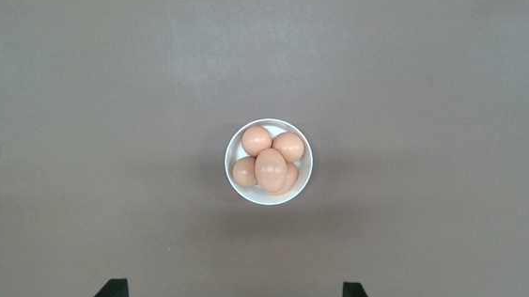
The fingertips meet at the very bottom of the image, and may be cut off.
For a straight-on approach to the egg @ (x=270, y=169), shift the end effector 2.4 cm to the right and 0.6 cm up.
Moving straight along its axis, the tool tip reaches the level of the egg @ (x=270, y=169) after 31.6 cm.
